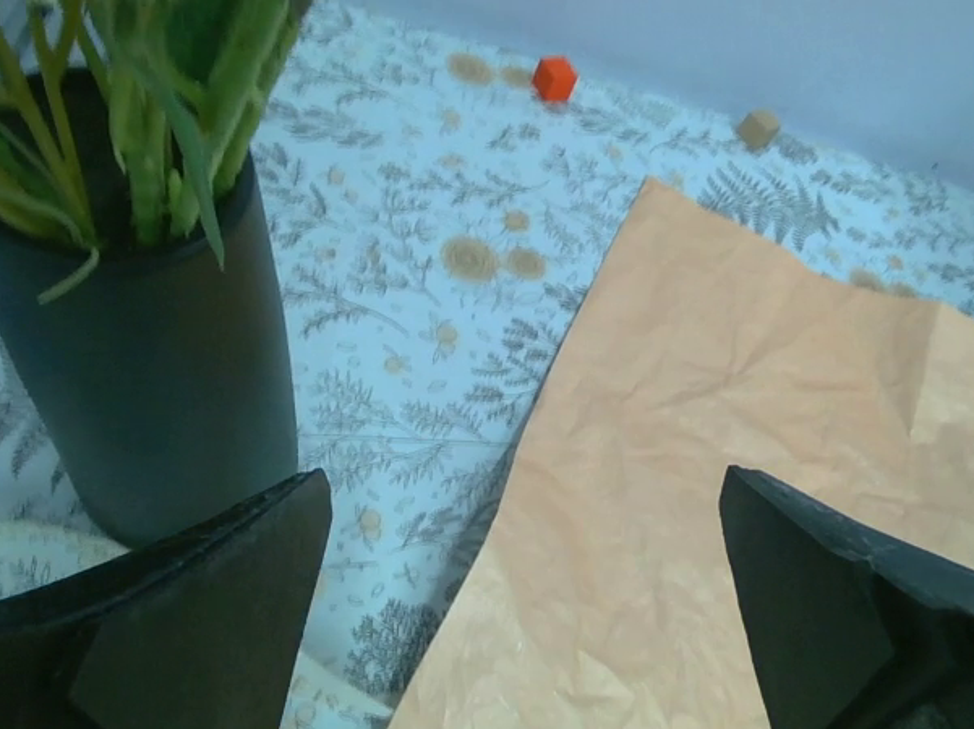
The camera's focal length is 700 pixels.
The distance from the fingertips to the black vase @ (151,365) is 11.9 cm.
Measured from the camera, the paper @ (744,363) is 50.9 cm away.
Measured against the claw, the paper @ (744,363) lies right.
